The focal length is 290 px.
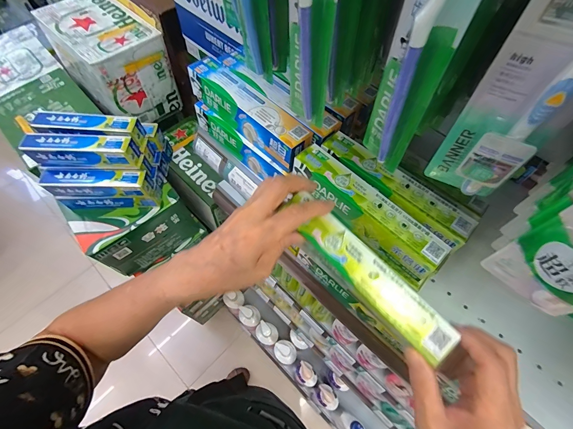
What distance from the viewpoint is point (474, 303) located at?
0.354 m

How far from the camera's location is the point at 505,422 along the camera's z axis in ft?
0.665

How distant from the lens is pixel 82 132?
1.726ft

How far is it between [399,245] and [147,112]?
2.465ft

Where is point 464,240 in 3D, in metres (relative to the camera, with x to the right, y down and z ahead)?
(0.176, 0.026, 0.291)

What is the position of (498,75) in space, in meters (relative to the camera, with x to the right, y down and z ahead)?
(0.126, -0.083, 0.175)

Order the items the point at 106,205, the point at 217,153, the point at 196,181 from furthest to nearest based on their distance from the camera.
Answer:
the point at 196,181
the point at 106,205
the point at 217,153

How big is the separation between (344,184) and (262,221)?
11.5 centimetres

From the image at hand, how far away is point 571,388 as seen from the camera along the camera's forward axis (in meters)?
0.317

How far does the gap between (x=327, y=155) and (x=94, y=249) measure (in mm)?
497

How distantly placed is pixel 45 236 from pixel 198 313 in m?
1.226

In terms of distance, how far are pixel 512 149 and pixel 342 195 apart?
0.155 meters

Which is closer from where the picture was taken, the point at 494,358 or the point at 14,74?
the point at 494,358

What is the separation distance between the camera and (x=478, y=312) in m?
0.350

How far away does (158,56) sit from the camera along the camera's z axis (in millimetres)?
705

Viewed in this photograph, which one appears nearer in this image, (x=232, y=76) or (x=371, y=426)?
(x=232, y=76)

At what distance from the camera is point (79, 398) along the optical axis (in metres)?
0.281

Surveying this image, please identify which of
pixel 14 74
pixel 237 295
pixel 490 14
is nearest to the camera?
pixel 490 14

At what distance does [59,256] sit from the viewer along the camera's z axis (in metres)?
1.786

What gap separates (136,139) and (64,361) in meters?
0.391

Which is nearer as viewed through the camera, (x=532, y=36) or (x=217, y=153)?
(x=532, y=36)

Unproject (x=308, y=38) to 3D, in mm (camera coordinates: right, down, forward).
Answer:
(16, -126, 211)

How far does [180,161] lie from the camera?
0.759 meters
